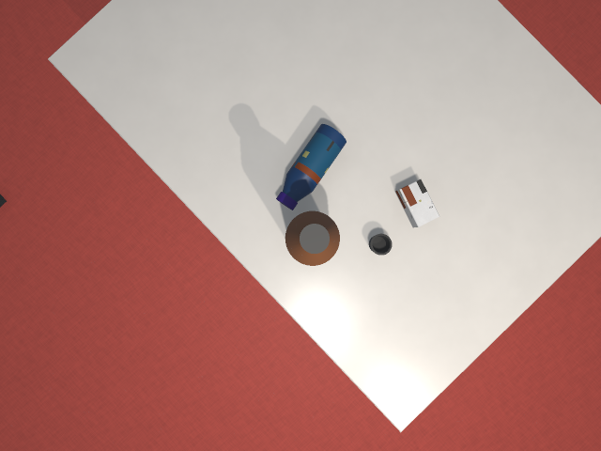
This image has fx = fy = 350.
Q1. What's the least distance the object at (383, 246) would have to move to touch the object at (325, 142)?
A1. approx. 4.3 in

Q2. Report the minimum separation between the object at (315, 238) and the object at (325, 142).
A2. approx. 0.6 in

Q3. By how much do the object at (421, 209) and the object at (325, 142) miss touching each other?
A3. approx. 4.0 in

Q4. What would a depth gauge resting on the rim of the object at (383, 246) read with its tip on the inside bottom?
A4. approx. 0.7 in

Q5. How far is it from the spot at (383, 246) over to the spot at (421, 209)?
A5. approx. 3.0 in

